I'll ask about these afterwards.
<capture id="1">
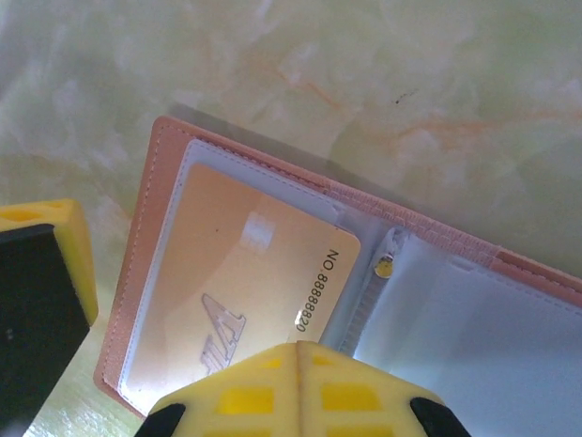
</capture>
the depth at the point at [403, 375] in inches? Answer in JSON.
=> {"result_in": 3.8}
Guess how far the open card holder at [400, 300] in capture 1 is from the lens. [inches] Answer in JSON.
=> {"result_in": 3.8}
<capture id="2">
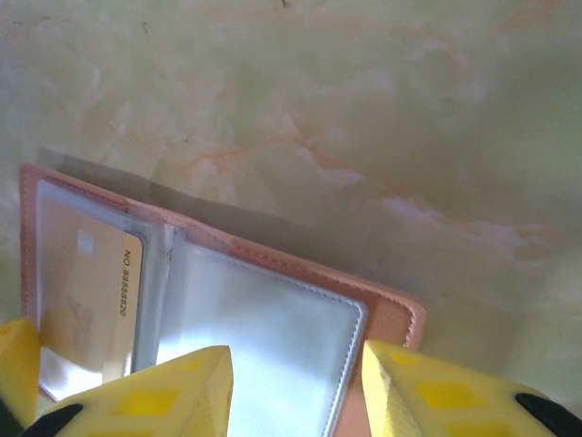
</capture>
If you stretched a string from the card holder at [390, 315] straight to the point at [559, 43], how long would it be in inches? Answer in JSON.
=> {"result_in": 3.1}
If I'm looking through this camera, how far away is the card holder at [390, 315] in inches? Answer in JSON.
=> {"result_in": 4.1}
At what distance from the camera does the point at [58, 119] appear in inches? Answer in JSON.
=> {"result_in": 5.8}
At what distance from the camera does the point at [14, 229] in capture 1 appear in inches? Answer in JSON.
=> {"result_in": 3.3}
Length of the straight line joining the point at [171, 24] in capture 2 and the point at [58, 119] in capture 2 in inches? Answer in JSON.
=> {"result_in": 2.5}
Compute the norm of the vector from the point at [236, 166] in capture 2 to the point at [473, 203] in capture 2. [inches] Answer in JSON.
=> {"result_in": 2.8}
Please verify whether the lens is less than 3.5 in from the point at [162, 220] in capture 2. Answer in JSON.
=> {"result": false}
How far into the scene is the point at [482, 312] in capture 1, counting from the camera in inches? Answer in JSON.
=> {"result_in": 3.5}
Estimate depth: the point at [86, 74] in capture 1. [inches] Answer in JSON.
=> {"result_in": 5.1}
